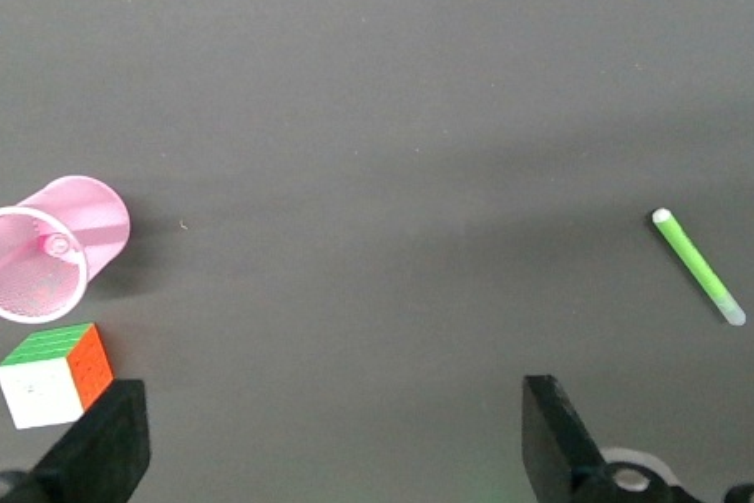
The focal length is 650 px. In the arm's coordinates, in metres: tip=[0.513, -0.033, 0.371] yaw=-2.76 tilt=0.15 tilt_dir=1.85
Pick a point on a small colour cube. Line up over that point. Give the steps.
Small colour cube: pixel (55, 374)
Spot straight below the gripper: (370, 144)
Offset right in the image: about -0.258 m
Offset up in the image: about -0.172 m
Image right, in the arm's axes = (cos(yaw), sin(yaw)) = (cos(-2.76), sin(-2.76)) = (-0.928, -0.372)
Image up, in the arm's axes = (-sin(yaw), cos(yaw)) = (0.372, -0.928)
Move = offset right * image right + offset up * image up = -0.258 * (-0.928, -0.372) + (-0.172) * (0.372, -0.928) = (0.175, 0.256) m
Target = tip + move = (0.513, -0.033) + (0.175, 0.256) = (0.688, 0.223) m
Length of the move = sqrt(0.175^2 + 0.256^2) = 0.310 m
Lined up to begin with (within 0.02 m)? 0.310 >= 0.02, so no
